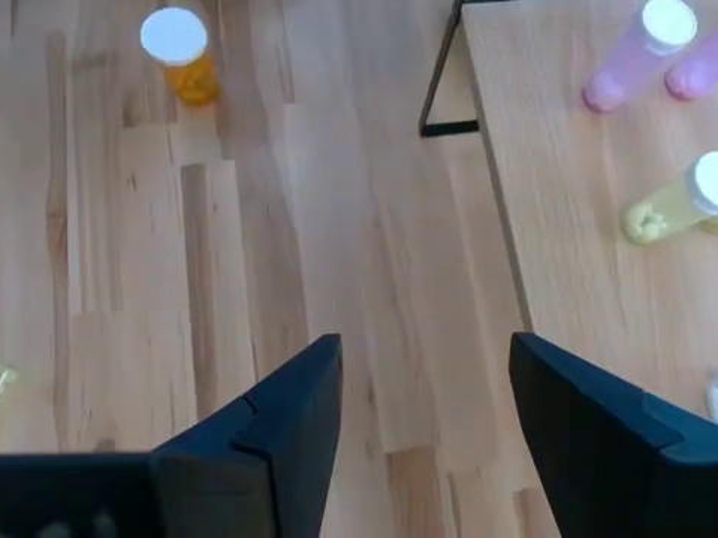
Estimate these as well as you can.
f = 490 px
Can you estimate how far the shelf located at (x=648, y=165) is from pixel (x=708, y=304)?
3.2 in
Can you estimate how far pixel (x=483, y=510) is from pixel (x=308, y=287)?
8.5 in
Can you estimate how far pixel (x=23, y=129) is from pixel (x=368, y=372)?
13.5 in
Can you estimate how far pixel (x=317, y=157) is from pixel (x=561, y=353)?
13.7 in
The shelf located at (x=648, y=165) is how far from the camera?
10.3 in
